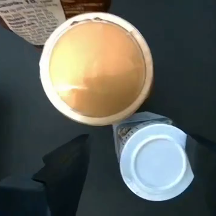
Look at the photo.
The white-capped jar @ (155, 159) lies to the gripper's right.
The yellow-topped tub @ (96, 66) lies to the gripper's left.
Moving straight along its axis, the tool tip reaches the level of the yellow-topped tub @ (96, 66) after 7 millimeters.
